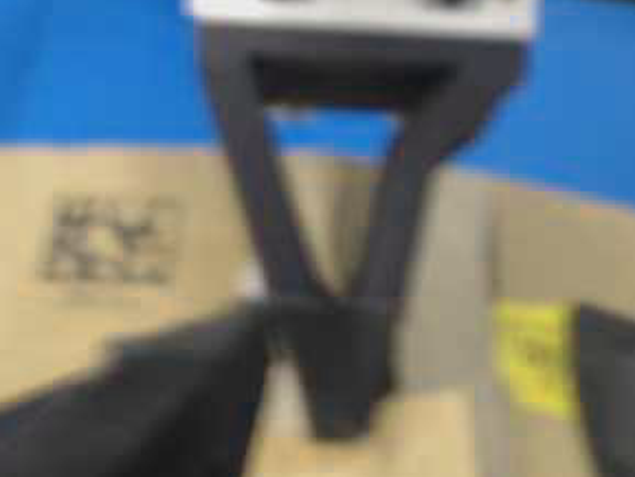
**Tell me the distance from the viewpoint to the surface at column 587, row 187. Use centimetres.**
~56.0 centimetres.

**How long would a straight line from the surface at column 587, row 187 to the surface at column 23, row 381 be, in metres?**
~0.307 metres.

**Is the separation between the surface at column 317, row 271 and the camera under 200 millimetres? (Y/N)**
N.

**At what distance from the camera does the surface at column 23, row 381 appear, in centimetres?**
~30.9 centimetres.

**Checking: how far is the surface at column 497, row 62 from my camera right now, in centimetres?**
~26.1 centimetres.

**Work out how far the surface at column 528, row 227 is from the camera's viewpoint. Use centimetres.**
~36.1 centimetres.

